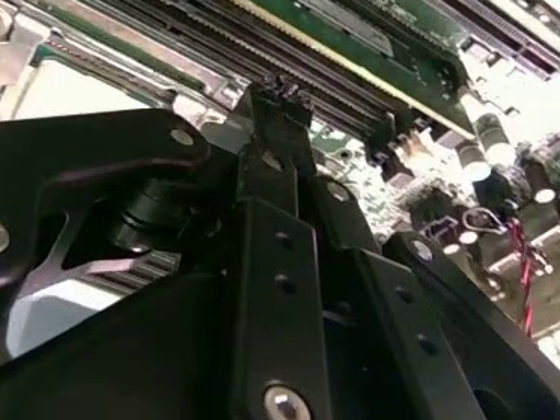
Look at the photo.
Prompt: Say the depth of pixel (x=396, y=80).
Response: 139 millimetres

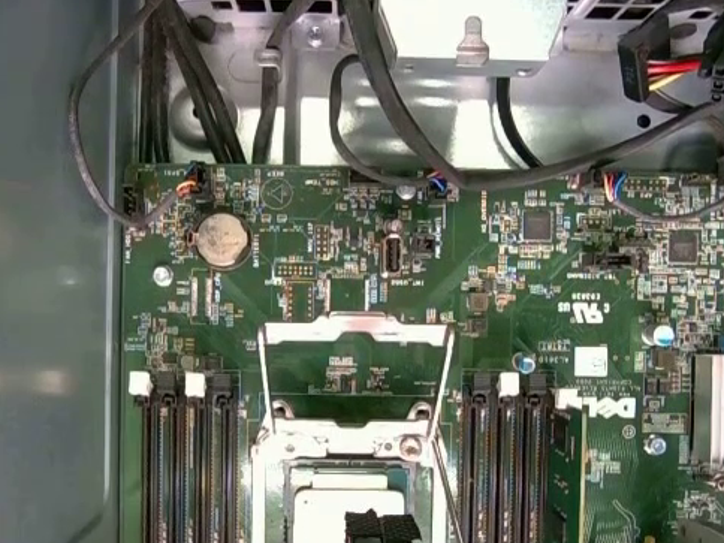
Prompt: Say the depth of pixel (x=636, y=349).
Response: 234 millimetres

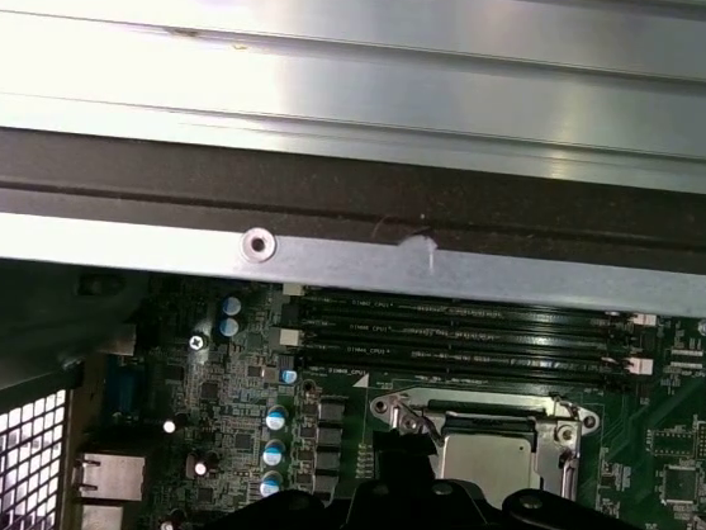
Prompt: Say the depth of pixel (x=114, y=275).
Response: 148 millimetres

